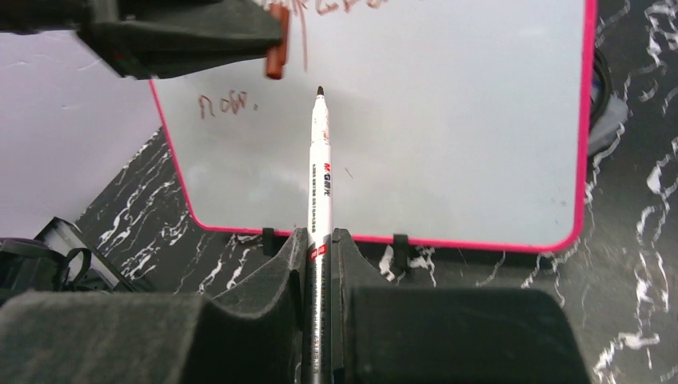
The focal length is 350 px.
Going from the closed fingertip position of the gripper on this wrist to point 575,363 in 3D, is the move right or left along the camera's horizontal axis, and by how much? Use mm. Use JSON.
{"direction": "right", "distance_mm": 29}

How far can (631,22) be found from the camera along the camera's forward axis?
1.280 ft

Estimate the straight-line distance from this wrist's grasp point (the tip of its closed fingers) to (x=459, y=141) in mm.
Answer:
167

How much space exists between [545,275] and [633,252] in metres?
0.066

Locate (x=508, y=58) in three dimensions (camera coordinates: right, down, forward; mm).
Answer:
(115, -94, 234)

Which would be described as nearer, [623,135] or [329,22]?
[329,22]

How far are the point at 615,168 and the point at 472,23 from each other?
19.8 centimetres

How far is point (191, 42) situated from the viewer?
17.6cm

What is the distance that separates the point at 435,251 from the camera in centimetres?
33.3

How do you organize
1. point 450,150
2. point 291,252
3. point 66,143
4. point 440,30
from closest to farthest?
point 291,252, point 440,30, point 450,150, point 66,143

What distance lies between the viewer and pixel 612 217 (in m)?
0.289

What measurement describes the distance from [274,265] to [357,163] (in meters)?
0.223

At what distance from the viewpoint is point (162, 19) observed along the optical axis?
171mm

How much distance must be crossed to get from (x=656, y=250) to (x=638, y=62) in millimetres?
216

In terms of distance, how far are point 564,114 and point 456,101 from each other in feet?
0.235

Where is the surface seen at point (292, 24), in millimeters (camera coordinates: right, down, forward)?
(-41, -147, 295)

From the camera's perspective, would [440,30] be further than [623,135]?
No

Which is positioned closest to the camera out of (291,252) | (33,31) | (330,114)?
(291,252)

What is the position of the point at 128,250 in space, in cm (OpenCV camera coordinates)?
(-31.8, 8.2, 51.8)

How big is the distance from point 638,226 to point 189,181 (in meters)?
0.454

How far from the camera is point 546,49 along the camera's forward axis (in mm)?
223

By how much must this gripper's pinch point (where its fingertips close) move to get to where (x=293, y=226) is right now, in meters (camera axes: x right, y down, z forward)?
(-0.042, 0.015, 0.226)

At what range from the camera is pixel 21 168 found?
0.588 meters

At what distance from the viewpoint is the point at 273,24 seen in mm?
187

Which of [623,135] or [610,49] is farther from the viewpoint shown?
[610,49]

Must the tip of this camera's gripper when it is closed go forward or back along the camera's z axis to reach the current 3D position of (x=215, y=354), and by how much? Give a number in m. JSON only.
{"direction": "back", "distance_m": 0.116}

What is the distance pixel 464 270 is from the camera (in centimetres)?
31.2
